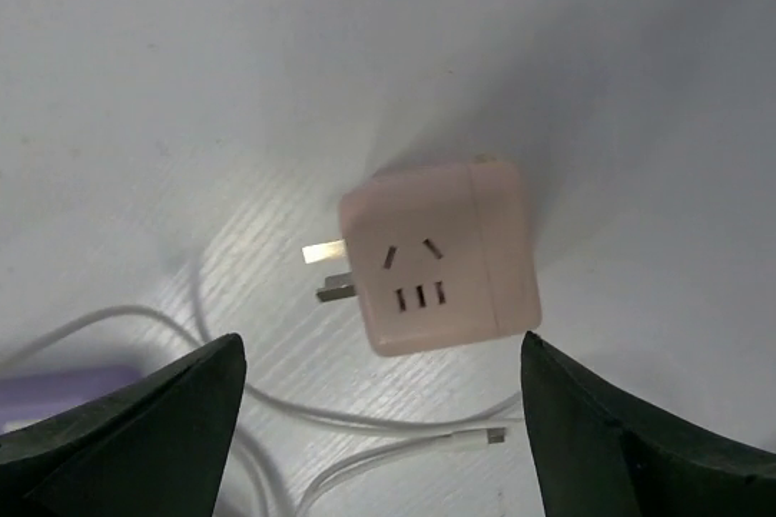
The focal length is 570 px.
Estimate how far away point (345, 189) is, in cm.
23.0
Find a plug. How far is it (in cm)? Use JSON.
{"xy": [434, 245], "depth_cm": 17.5}
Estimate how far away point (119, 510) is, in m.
0.09
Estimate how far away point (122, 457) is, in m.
0.09
